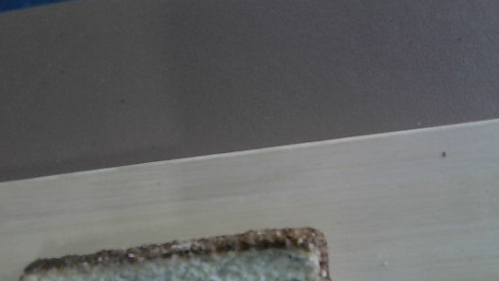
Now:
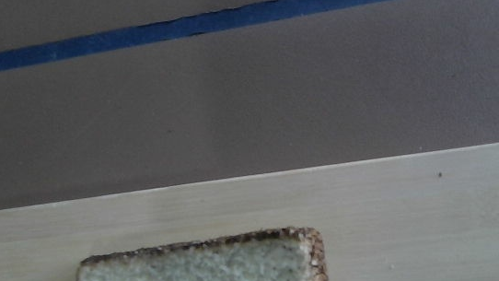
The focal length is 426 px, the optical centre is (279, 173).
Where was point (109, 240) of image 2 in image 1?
[45, 230]
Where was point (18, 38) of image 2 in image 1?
out of view
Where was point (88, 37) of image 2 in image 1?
out of view
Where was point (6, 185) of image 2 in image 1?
out of view
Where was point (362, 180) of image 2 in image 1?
[351, 160]
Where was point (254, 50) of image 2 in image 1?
[224, 5]
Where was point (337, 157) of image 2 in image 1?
[321, 133]
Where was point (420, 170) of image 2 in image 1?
[420, 149]
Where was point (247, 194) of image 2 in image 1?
[213, 176]
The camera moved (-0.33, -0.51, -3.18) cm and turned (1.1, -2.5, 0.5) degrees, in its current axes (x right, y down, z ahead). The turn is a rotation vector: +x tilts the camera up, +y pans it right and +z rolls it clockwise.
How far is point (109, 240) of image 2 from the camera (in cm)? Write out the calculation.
Match in image 1: (45, 230)
Lens distortion: small
Corrected for the turn = (45, 230) rotated by (-1.1, 2.5, -0.5) degrees = (69, 239)
Disparity in x = 69 − 109 = -40 px
Pixels from centre = 69 − 279 = -210 px
Depth = (focal length × move right − pixels from centre × move ahead) / disparity = (426 × (-0.33) − (-210) × (-3.18)) / (-40) = (-140.58 − 667.8) / (-40) = -808.38 / (-40) = 20.2 cm
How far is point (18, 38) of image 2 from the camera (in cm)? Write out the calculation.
Match in image 1: out of view, so can't triangulate
Depth ≈ 22.5 cm
